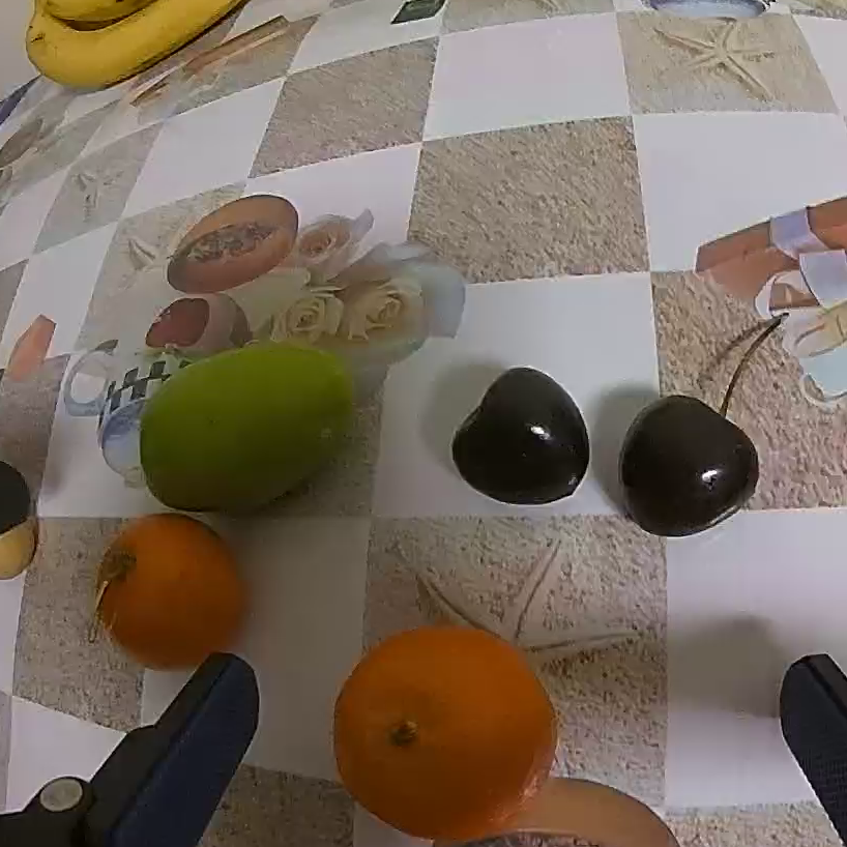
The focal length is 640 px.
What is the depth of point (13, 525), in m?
0.14
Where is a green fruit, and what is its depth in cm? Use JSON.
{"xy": [244, 425], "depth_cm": 12.5}
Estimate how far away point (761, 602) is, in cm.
12.1
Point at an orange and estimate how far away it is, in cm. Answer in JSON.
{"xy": [445, 728], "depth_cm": 9.5}
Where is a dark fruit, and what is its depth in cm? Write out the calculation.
Pixel: (520, 447)
Opposite edges: (488, 495), (566, 393)
Apparent size = √((566 − 488)² + (495 − 393)²) = 128 px
Actual size ≈ 2.5 cm
Depth = focal length × actual size ÷ apparent size = 640 × 2.5 ÷ 128 = 12.5 cm
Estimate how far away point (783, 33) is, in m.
0.17
